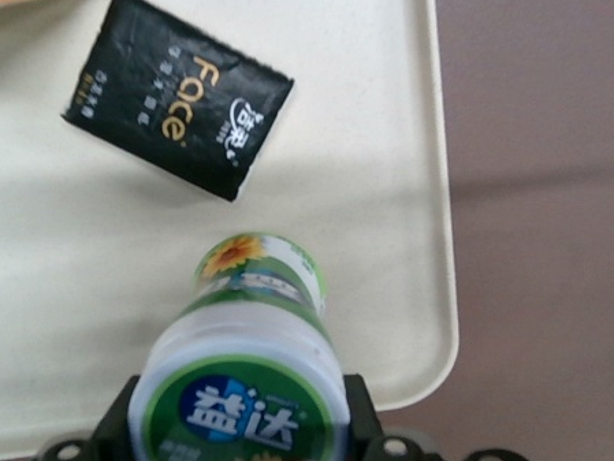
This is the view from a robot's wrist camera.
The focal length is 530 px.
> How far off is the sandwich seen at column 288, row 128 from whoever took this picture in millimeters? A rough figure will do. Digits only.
sandwich not visible
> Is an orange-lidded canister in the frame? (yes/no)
no
